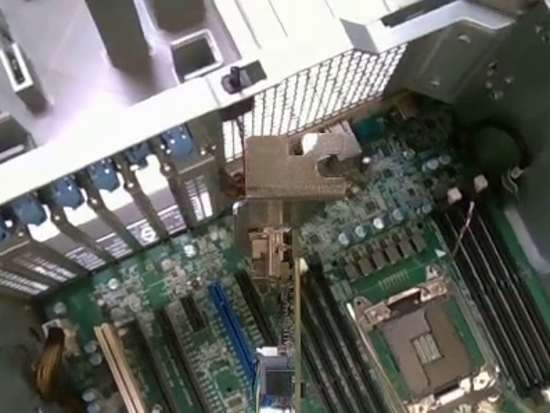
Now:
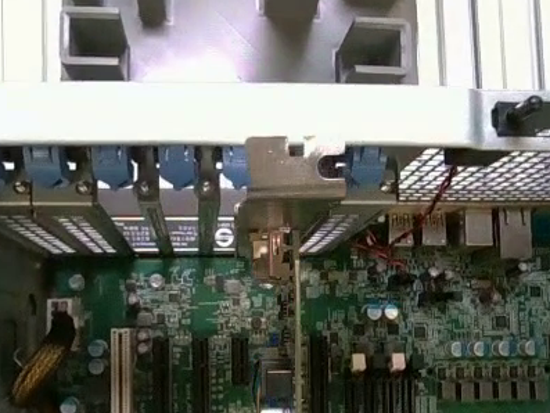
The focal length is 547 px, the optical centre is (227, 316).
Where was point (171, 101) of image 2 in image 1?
[39, 160]
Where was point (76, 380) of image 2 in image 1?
[87, 375]
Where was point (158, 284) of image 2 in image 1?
[116, 286]
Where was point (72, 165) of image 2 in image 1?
[9, 223]
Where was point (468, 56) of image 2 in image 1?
[274, 27]
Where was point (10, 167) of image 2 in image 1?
out of view
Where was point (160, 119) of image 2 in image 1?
[37, 172]
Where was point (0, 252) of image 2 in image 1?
out of view
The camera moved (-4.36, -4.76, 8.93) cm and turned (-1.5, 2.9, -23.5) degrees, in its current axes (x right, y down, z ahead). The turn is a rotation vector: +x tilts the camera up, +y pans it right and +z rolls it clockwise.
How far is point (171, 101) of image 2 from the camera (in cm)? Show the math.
Same point in image 1: (39, 160)
Lens distortion: small
Corrected for the turn = (39, 160) rotated by (1.5, -2.9, 23.5) degrees = (90, 73)
Parallax in x = 90 − 171 = -81 px
Pixels from centre = 90 − 227 = -137 px
Depth = (focal length × move right − pixels from centre × move ahead) / parallax = (547 × (-4.36) − (-137) × 8.93) / (-81) = (-2384.92 − (-1223.41)) / (-81) = -1161.51 / (-81) = 14.3 cm
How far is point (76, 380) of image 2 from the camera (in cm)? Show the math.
Same point in image 1: (87, 375)
Lens distortion: small
Corrected for the turn = (87, 375) rotated by (1.5, -2.9, 23.5) degrees = (49, 295)
Parallax in y = 295 − 380 = -85 px
Pixels from centre = 295 − 316 = -21 px
Depth = (focal length × move down − pixels from centre × move ahead) / parallax = (547 × (-4.76) − (-21) × 8.93) / (-85) = (-2603.72 − (-187.53)) / (-85) = -2416.19 / (-85) = 28.4 cm
